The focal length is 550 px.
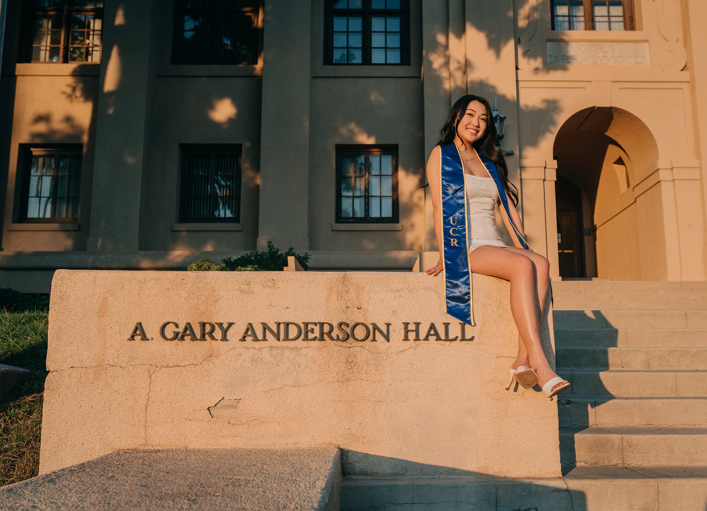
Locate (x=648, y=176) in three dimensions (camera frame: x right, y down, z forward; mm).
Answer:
(6168, -1660, 11609)

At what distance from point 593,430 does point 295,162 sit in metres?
8.52

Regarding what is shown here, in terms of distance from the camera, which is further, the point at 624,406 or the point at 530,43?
the point at 530,43

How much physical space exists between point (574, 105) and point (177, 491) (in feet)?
36.6

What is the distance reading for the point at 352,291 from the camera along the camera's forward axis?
3.84m

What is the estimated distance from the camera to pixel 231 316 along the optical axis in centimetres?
384

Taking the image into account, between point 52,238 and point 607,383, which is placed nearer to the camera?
point 607,383

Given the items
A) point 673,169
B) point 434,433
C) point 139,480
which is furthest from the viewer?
point 673,169

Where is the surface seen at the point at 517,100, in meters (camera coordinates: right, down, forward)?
(3.40, -3.22, 11.50)

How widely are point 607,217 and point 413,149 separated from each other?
233 inches

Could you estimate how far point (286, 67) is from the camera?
38.9 feet

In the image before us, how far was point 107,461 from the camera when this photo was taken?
333cm

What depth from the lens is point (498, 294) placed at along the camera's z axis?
3816mm

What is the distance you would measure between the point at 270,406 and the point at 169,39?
1114 centimetres

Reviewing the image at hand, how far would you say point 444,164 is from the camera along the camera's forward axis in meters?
4.15

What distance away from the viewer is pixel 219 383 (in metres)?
3.80

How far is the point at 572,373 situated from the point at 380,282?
2.19 meters

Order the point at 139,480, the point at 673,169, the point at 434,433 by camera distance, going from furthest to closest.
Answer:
the point at 673,169
the point at 434,433
the point at 139,480

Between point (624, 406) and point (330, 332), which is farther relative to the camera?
point (624, 406)

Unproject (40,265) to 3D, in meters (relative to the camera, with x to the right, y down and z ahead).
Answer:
(-6.43, 0.21, 11.40)

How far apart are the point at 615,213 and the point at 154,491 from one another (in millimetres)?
13662

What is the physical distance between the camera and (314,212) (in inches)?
472

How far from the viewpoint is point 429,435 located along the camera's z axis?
3.73 meters
